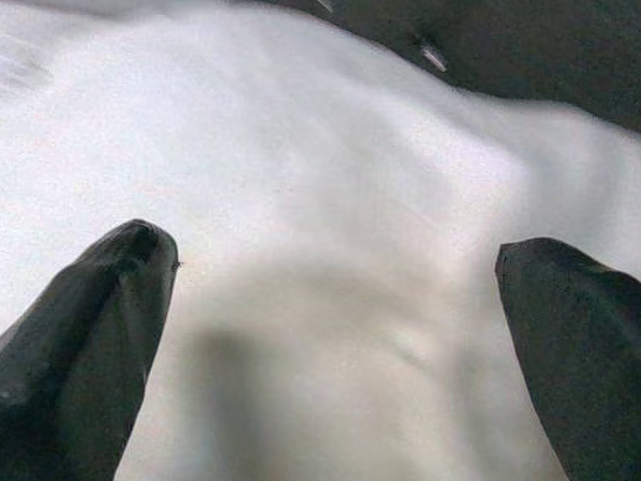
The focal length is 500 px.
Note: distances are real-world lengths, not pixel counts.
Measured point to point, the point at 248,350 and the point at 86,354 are 64 millimeters apart.
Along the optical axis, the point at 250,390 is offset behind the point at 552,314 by 34 millimeters.
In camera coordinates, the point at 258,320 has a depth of 129 millimeters.
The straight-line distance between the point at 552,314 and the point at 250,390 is 69 millimeters.
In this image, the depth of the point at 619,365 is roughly 69 millimeters.
